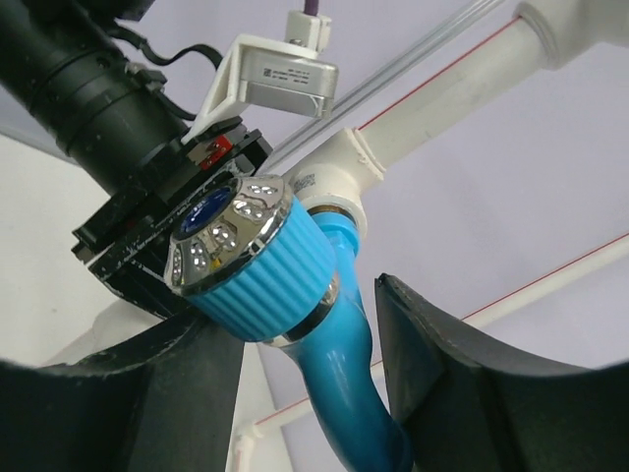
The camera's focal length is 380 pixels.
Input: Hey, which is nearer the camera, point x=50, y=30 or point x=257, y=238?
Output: The closer one is point x=257, y=238.
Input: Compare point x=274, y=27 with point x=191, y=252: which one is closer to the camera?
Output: Looks like point x=191, y=252.
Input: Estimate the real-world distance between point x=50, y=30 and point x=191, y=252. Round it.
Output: That's roughly 16 centimeters.
